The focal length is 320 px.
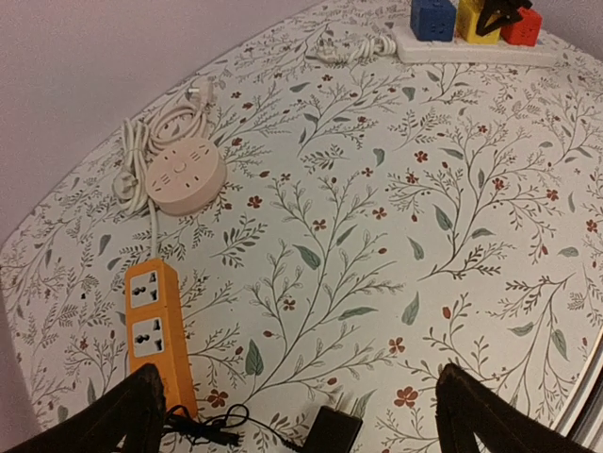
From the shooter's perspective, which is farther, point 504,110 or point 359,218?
point 504,110

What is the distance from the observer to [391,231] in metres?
0.31

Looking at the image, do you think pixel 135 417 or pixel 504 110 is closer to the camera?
pixel 135 417

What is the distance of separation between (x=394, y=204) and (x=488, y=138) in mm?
165

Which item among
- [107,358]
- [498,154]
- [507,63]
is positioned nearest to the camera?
[107,358]

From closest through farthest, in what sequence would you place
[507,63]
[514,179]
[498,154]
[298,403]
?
[298,403] < [514,179] < [498,154] < [507,63]

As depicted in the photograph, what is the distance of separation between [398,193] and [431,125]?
11.8cm

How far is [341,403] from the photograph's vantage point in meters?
0.24

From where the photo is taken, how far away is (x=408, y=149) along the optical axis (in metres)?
0.36

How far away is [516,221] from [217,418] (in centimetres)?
35.2

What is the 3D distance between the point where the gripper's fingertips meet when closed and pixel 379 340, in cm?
18.6

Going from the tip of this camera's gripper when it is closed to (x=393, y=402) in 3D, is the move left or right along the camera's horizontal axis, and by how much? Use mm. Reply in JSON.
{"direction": "right", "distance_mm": 78}

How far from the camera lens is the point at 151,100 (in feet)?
1.65

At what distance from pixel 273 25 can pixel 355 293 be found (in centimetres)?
56.6

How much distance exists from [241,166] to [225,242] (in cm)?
10.3

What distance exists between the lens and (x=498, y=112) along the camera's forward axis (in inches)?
14.40

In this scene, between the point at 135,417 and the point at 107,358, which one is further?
the point at 107,358

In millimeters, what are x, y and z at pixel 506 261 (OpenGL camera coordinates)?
(203, -39, -269)

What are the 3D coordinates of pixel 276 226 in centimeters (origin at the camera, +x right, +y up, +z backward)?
(-2.3, -0.5, -33.3)

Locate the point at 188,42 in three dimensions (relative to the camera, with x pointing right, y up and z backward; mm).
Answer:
(-193, 314, -485)

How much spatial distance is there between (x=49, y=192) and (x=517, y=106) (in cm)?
76.4

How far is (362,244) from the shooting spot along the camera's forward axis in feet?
1.00

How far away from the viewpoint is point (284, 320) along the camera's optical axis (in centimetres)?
28.1

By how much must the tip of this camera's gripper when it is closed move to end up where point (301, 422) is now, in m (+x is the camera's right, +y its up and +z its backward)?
(0.002, -0.114, -0.140)

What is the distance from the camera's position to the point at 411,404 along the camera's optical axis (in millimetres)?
225

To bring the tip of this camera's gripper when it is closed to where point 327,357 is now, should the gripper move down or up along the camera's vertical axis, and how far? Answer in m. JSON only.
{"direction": "down", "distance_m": 0.063}

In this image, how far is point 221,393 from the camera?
0.26 metres
